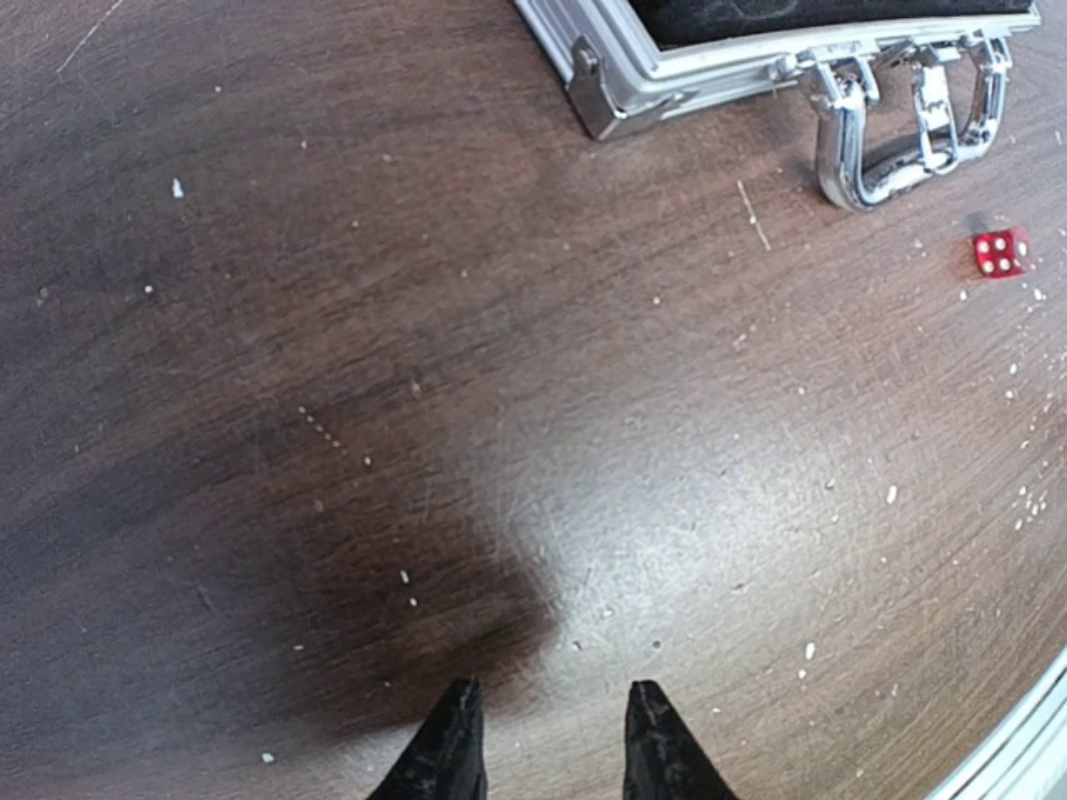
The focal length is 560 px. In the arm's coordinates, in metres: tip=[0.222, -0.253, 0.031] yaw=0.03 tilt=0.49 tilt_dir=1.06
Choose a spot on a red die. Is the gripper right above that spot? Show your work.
Red die: pixel (1002, 250)
Where the gripper would land: (525, 656)
Offset right in the image ~ 0.156 m
Offset up in the image ~ 0.108 m
Image right, in the arm's axes = (cos(yaw), sin(yaw)) = (cos(0.03), sin(0.03)) = (1.000, 0.030)
Image up, in the arm's axes = (-sin(yaw), cos(yaw)) = (-0.030, 1.000)
Move = offset right * image right + offset up * image up = 0.156 * (1.000, 0.030) + 0.108 * (-0.030, 1.000) = (0.153, 0.113) m
New position = tip + move = (0.222, -0.253) + (0.153, 0.113) = (0.375, -0.140) m
Length of the move = sqrt(0.153**2 + 0.113**2) = 0.190 m
Lined up (within 0.02 m)? 0.190 >= 0.02, so no
